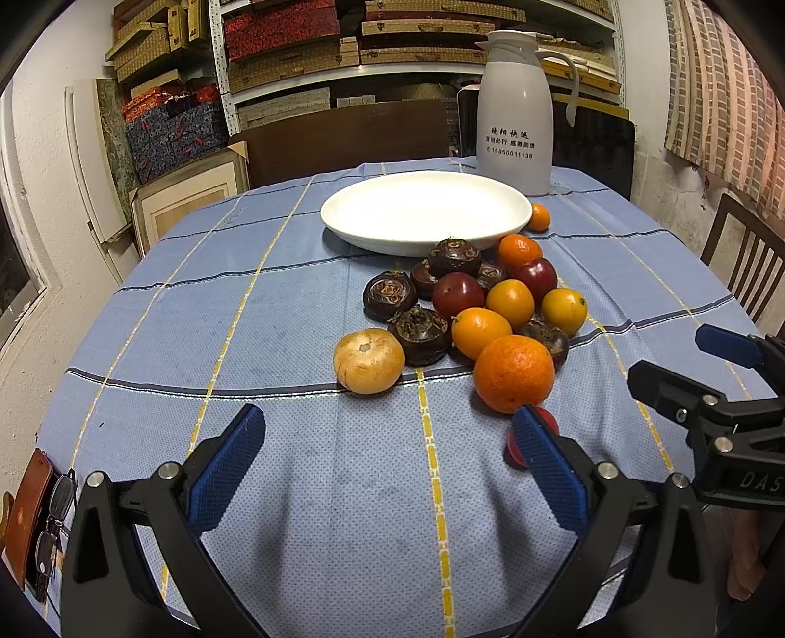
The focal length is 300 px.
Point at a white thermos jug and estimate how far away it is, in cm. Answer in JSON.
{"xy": [516, 107], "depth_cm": 34.8}
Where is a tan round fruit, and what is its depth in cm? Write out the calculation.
Position in the image: (369, 357)
Opposite edges: (333, 361), (404, 361)
Size in the image = 404 − 333 = 71 px
Real size ≈ 4.2 cm
Distance from the camera = focal length × real size ÷ size in the image = 300 × 4.2 ÷ 71 = 17.7 cm
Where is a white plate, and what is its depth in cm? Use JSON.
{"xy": [399, 213], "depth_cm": 38.4}
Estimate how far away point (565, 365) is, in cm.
18.7
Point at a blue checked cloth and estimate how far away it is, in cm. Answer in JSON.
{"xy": [336, 537], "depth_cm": 12.2}
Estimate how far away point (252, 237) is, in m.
0.396
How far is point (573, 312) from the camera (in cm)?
18.7
